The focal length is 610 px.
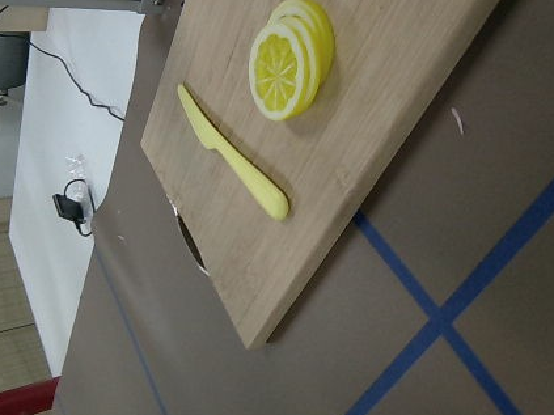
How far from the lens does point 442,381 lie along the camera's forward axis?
13.60 inches

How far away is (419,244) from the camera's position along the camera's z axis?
1.129ft

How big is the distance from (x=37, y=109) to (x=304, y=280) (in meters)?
1.076

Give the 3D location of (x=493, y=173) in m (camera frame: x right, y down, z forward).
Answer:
(0.105, -0.017, 0.300)

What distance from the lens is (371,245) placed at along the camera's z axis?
1.231 ft

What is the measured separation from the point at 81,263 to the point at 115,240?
487 millimetres

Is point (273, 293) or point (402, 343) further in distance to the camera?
point (273, 293)

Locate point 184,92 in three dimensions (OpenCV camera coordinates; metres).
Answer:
(-0.078, -0.096, 0.499)

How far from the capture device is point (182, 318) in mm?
603

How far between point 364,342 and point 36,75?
1122 mm

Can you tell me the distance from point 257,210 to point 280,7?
0.144m

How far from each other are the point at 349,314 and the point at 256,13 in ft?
0.694

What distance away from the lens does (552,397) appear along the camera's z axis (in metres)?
0.293

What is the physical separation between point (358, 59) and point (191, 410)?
16.47 inches

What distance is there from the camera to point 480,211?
12.19 inches

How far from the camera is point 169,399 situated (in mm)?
656

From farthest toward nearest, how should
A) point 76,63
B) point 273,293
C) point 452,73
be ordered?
point 76,63 > point 273,293 > point 452,73

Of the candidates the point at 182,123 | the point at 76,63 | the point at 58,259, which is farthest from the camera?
the point at 58,259

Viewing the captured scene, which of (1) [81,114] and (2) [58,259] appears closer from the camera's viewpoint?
(1) [81,114]

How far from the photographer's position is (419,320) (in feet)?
1.156

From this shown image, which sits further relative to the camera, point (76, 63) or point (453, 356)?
point (76, 63)

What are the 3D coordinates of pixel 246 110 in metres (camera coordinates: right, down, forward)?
(-0.022, -0.070, 0.432)

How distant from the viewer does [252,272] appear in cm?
45.7
